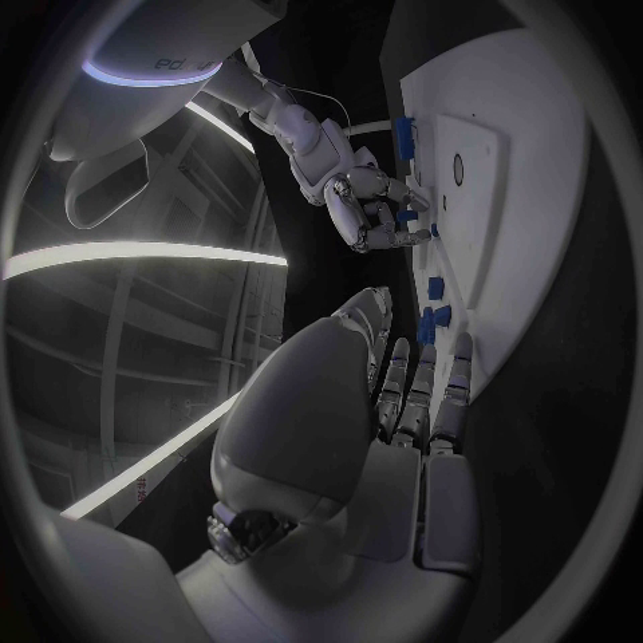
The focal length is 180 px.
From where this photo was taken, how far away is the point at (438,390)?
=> 23.1cm.
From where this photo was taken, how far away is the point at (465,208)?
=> 10.5cm.
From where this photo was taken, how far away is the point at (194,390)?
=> 233.5cm.
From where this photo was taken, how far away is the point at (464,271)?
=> 12.5cm.
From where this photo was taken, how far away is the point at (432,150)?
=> 16.1cm.
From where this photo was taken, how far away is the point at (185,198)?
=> 178.0cm.
